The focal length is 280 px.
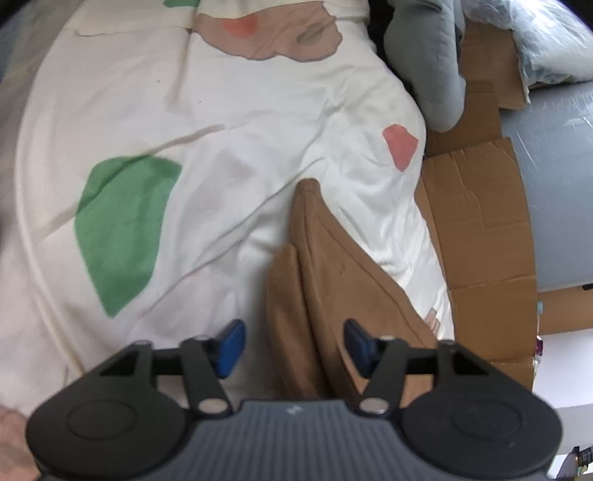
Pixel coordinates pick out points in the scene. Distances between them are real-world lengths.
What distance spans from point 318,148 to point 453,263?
0.473 m

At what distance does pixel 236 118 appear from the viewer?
153 millimetres

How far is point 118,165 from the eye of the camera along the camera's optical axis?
105 millimetres

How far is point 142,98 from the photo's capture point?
0.113 m

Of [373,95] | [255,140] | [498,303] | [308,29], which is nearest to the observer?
[255,140]

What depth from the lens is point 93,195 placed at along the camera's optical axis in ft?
0.320

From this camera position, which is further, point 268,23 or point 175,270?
point 268,23

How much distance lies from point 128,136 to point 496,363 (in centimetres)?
76.6

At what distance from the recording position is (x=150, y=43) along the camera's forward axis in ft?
0.392

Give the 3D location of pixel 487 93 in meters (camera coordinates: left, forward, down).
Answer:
(-0.364, 0.354, -0.311)

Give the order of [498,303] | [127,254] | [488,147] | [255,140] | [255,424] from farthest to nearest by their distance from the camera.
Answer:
[498,303]
[488,147]
[255,140]
[127,254]
[255,424]

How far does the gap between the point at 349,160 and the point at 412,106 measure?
145 mm

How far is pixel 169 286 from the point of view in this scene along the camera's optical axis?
127 mm

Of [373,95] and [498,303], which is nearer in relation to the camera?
[373,95]

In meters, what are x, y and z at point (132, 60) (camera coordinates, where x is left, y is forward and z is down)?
(0.101, 0.112, -0.121)

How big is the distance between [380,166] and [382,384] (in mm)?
239

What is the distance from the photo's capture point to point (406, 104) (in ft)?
0.873

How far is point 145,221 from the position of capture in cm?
11.7

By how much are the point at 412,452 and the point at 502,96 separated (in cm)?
58.4

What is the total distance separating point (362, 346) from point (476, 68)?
55.5 cm

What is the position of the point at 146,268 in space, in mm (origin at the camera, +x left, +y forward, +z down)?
(72, 118, 5)

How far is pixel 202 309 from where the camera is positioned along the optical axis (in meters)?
0.143

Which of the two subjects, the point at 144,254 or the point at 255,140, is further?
the point at 255,140
